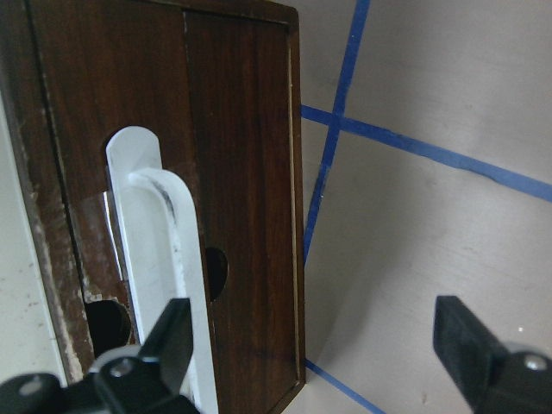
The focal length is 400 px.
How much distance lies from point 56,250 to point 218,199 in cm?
10.2

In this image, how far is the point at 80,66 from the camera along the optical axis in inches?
6.82

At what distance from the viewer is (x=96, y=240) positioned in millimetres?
190

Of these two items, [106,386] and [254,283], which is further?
[254,283]

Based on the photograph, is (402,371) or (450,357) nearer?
(450,357)

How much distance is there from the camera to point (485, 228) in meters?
0.264

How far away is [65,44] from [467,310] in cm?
18.4

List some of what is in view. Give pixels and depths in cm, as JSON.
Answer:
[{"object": "handle", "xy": [155, 223], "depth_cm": 20.9}]

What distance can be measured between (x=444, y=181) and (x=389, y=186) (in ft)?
0.127

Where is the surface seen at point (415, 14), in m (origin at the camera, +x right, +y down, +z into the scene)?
(0.083, -0.120, 0.253)

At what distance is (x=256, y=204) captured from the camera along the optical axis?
29.0 cm

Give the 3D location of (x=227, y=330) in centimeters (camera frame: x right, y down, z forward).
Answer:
(-3.9, 8.8, 28.4)

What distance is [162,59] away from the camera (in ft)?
0.679

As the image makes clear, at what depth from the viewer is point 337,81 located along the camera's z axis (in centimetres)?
29.3

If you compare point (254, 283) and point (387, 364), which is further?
point (387, 364)

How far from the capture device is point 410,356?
324 mm

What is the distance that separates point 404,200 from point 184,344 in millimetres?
204

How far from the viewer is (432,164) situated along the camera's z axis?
0.893 ft
